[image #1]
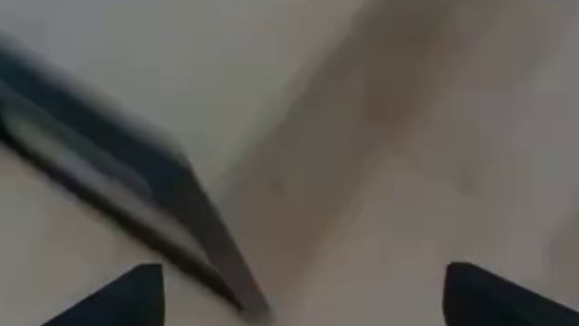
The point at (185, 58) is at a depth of 0.172 m.
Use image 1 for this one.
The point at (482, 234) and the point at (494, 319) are 0.216 m apart.
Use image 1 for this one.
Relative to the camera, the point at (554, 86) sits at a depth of 0.332 m.
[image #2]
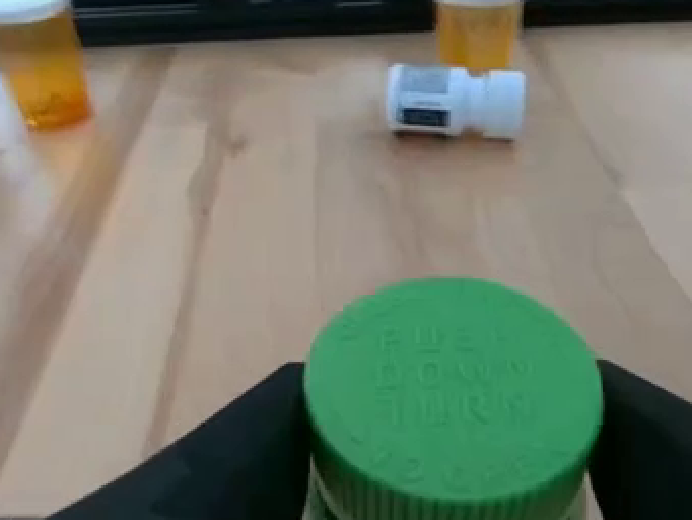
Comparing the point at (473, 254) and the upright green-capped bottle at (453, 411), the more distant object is the point at (473, 254).
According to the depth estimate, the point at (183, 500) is 0.062 m from the camera.
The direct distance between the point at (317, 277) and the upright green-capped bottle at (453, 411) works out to 0.177 m.
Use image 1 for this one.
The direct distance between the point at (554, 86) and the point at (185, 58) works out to 0.238 m.
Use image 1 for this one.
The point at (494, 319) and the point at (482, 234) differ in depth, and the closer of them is the point at (494, 319).
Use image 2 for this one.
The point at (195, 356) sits 0.232 m from the camera.
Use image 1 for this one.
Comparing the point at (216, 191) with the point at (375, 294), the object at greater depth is the point at (375, 294).
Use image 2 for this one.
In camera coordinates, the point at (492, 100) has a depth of 0.321 m.
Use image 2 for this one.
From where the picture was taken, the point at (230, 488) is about 0.066 m away.
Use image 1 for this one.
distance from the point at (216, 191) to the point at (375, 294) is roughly 0.154 m
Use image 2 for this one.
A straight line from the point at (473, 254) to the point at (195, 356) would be 0.116 m long.
